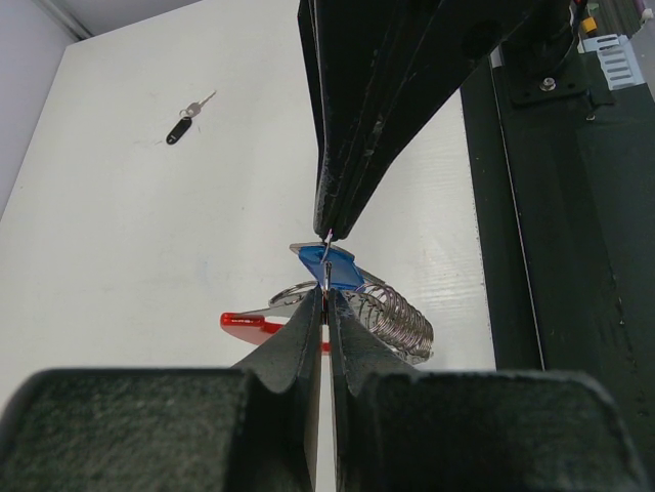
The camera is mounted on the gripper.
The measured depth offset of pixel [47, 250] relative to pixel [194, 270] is four inches.
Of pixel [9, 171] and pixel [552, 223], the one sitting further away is pixel [9, 171].
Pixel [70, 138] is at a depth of twenty-six inches.
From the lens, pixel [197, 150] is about twenty-one inches away.
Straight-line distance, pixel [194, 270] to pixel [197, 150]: seven inches.
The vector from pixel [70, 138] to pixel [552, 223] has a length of twenty-eight inches.
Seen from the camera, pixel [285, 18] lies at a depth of twenty-three inches.
